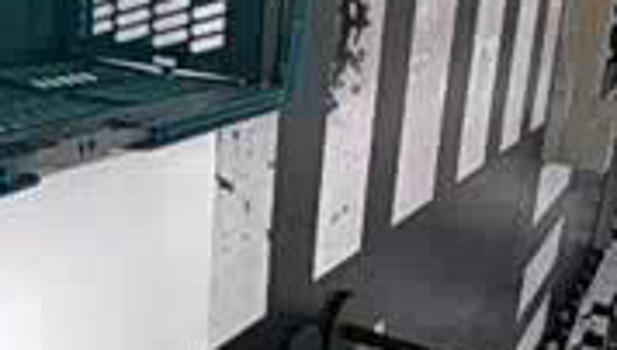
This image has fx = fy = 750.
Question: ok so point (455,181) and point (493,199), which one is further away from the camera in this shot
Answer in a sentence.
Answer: Point (493,199) is the more distant one.

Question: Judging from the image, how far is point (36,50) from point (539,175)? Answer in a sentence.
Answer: The distance is about 6.37 metres.

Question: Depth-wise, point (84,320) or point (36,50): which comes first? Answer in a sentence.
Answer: Point (36,50) is closer.

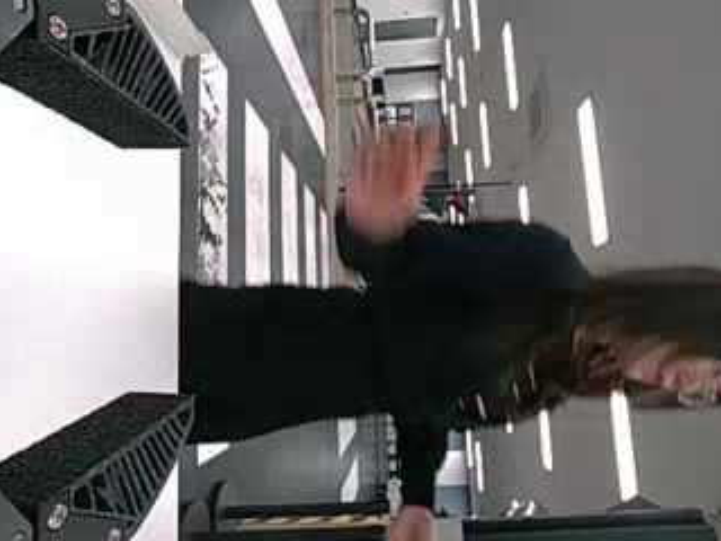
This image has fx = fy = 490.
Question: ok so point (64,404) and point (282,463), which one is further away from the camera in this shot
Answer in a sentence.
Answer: Point (282,463) is the more distant one.

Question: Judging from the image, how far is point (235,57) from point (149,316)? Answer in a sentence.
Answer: The distance is about 3.10 metres.

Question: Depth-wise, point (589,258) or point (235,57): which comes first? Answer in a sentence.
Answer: Point (235,57) is closer.

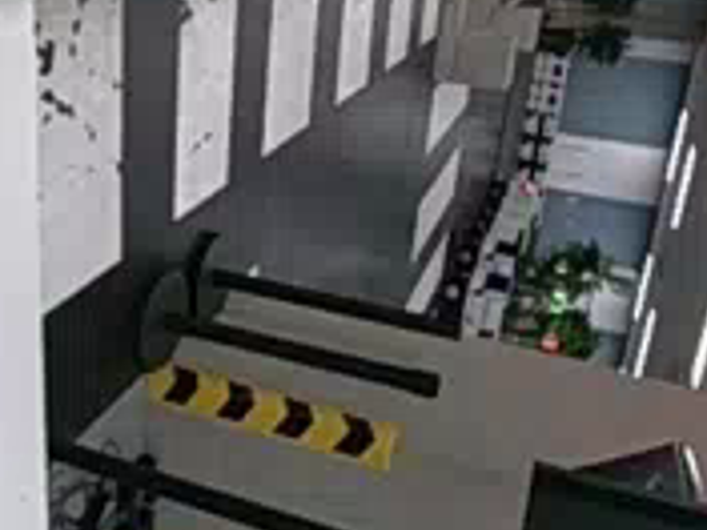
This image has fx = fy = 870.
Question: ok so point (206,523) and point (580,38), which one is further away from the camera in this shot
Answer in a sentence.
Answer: Point (580,38) is the more distant one.

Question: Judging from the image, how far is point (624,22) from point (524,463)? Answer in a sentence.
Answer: The distance is about 13.08 metres.

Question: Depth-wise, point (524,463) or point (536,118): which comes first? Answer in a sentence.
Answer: Point (524,463) is closer.

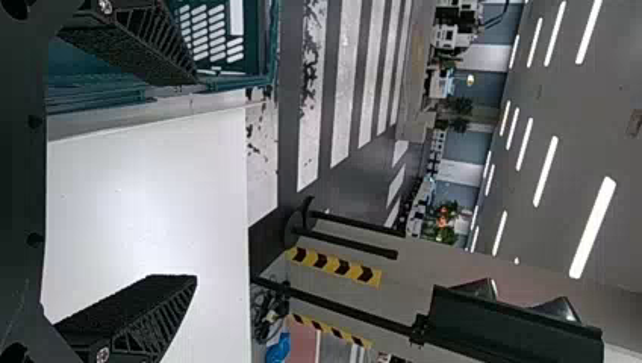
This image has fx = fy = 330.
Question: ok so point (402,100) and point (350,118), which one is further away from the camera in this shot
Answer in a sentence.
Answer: Point (402,100) is the more distant one.

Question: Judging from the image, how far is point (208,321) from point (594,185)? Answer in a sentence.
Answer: The distance is about 4.51 metres.

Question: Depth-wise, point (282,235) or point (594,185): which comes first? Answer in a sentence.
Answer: Point (282,235) is closer.

